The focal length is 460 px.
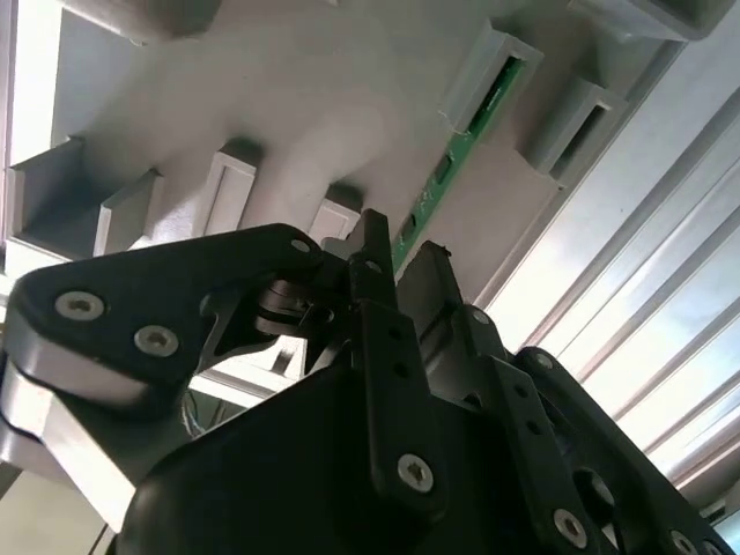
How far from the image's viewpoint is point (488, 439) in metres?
0.085

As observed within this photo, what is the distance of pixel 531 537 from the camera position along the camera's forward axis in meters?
0.065

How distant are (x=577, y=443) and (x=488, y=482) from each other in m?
0.036

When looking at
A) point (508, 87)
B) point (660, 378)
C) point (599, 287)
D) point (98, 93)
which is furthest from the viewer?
point (660, 378)

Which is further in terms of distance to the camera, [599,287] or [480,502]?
[599,287]

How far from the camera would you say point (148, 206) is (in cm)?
20.4

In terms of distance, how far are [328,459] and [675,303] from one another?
233 mm

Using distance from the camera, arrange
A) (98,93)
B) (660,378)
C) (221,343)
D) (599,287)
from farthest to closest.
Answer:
(660,378)
(599,287)
(98,93)
(221,343)

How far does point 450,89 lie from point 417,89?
0.041 feet

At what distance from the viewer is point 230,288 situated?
0.092 m

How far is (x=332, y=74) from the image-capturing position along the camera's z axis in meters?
0.177

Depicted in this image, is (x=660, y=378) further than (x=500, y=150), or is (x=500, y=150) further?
(x=660, y=378)

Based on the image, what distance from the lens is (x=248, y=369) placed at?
0.270 m

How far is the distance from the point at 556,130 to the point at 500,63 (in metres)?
0.034

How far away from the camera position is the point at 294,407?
7.5cm

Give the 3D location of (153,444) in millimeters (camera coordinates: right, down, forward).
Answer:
(-32, 26, 68)

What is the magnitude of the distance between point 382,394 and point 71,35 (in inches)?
7.38

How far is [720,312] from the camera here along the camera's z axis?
23.6 centimetres

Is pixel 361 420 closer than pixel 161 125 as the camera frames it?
Yes

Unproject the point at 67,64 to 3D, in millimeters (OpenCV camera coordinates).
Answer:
(-119, -83, 178)

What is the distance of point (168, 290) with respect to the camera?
83 millimetres

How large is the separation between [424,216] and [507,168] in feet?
0.132

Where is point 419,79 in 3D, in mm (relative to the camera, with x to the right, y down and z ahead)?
(20, -75, 177)
